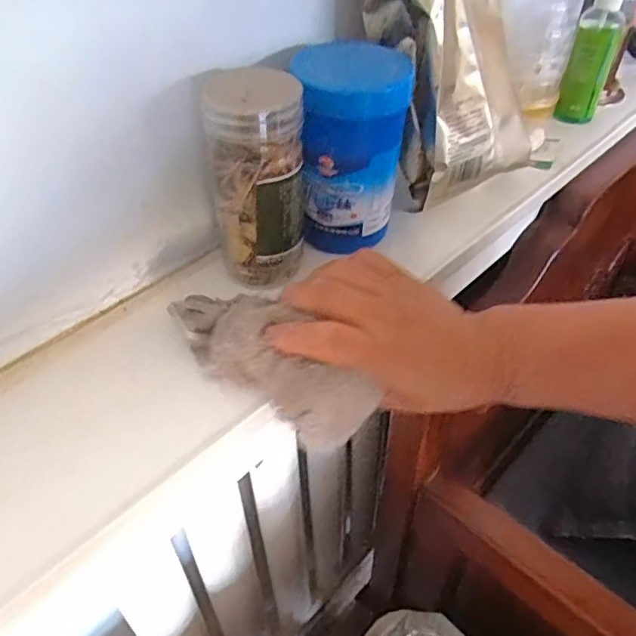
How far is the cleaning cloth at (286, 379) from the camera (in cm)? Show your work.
Opposite edges: (172, 301), (354, 435)
Physical size ≈ 13.5 cm
Size in the image = √((354 − 172)² + (435 − 301)²) = 226 px
Focal length ≈ 580 px
Distance from the camera = focal length × physical size ÷ size in the image = 580 × 13.5 ÷ 226 = 34.6 cm
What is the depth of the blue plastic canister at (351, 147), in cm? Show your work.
Opposite edges: (351, 41), (351, 253)
Physical size ≈ 14.6 cm
Size in the image = 253 − 41 = 212 px
Distance from the camera = focal length × physical size ÷ size in the image = 580 × 14.6 ÷ 212 = 39.9 cm
